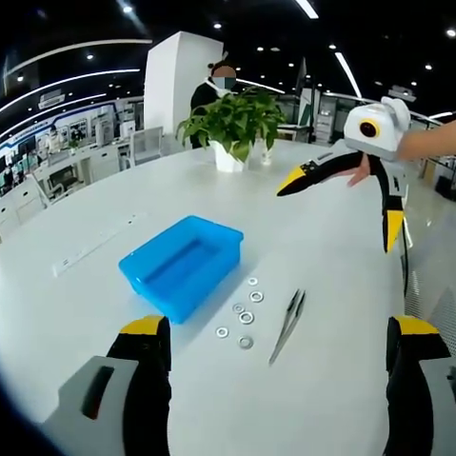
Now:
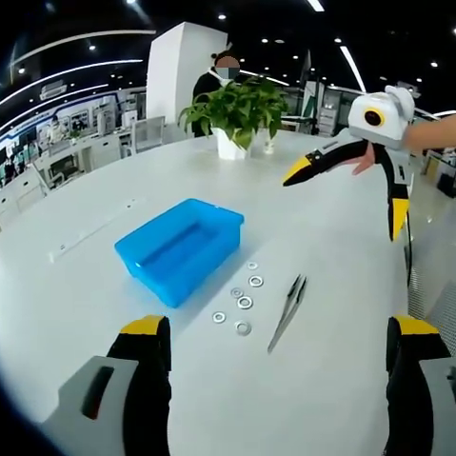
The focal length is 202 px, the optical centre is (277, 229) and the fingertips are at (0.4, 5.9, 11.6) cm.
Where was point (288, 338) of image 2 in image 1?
[289, 351]
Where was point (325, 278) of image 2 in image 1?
[323, 291]
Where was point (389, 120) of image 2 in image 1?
[384, 131]
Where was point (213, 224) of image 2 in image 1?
[214, 240]
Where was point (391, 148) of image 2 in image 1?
[386, 160]
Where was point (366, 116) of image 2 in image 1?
[361, 128]
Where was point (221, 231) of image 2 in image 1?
[221, 248]
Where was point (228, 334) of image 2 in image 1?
[231, 348]
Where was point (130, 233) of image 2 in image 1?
[134, 251]
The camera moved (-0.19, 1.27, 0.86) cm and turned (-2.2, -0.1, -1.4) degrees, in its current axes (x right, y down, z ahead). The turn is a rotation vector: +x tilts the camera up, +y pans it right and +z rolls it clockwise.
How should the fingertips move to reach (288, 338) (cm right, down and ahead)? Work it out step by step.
Same point in image 1: (289, 351)
Lens distortion: too large to triangulate
Depth ≈ 19.7 cm
Right of the camera ≈ 1.2 cm
Down from the camera ≈ 11.9 cm
Offset = (right, down, depth) - fingertips = (1.2, 11.9, 19.7) - (0.4, 5.9, 11.6) = (0.8, 6.0, 8.1) cm
Between the fingers? no
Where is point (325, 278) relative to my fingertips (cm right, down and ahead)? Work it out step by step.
Same point in image 1: (323, 291)
Lens distortion: small
Corrected for the turn = (323, 291) rotated by (2.2, 0.1, 1.4) degrees = (321, 284)
Shift in y = 284 - 278 = 6 px, too small to triangulate
Depth ≈ 28.0 cm
Right of the camera ≈ 6.9 cm
Down from the camera ≈ 7.1 cm
Offset = (right, down, depth) - fingertips = (6.9, 7.1, 28.0) - (0.4, 5.9, 11.6) = (6.5, 1.2, 16.4) cm
Between the fingers? no
